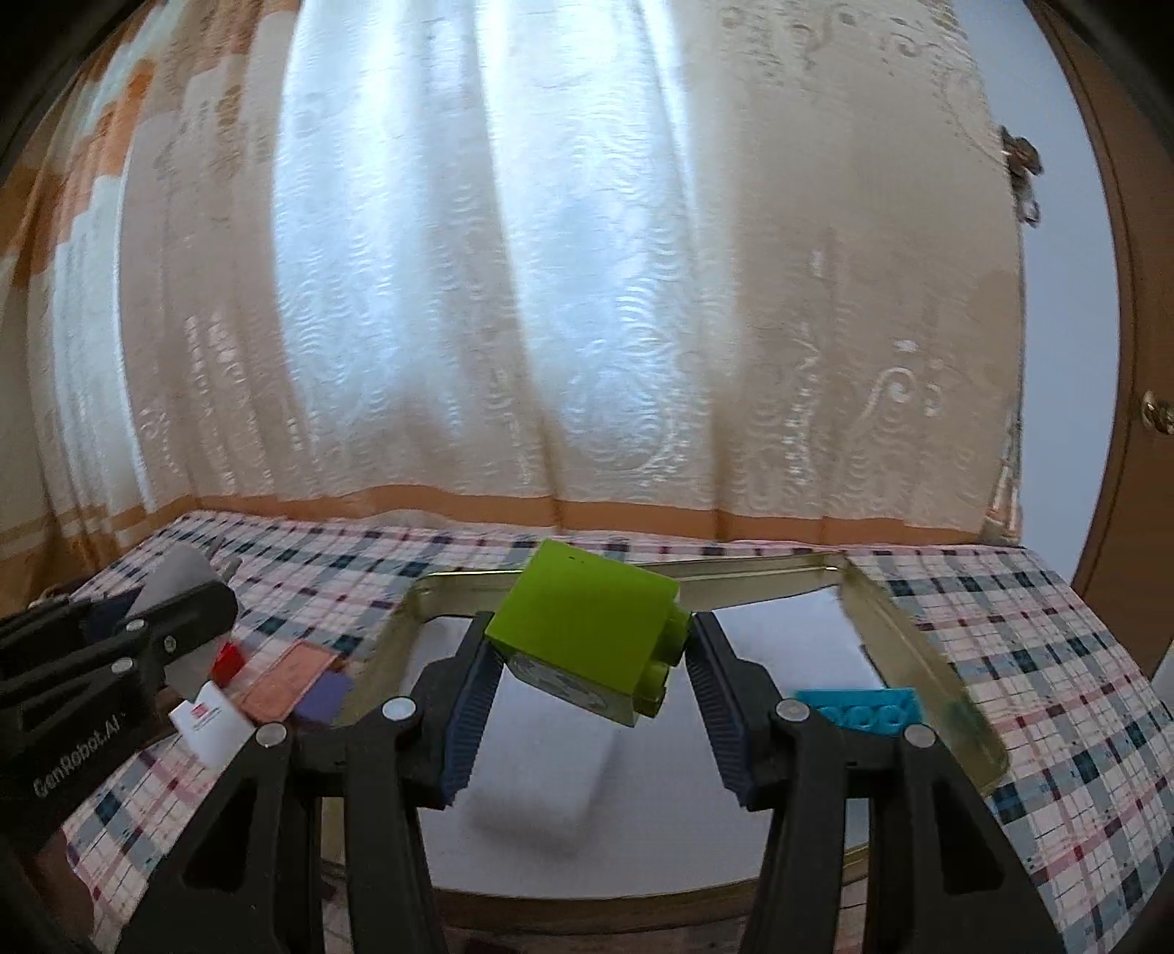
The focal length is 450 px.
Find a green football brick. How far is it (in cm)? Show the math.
Location: (585, 627)
Edges: (508, 594), (676, 664)
Apparent size = √((676 − 508)² + (664 − 594)²) = 182 px
Real size ≈ 4.4 cm
Depth = focal length × real size ÷ apparent size = 450 × 4.4 ÷ 182 = 10.9 cm
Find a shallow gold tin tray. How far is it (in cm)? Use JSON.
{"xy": [894, 643], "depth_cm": 21.2}
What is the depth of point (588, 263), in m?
0.318
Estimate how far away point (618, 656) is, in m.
0.095
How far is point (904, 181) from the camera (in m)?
0.224
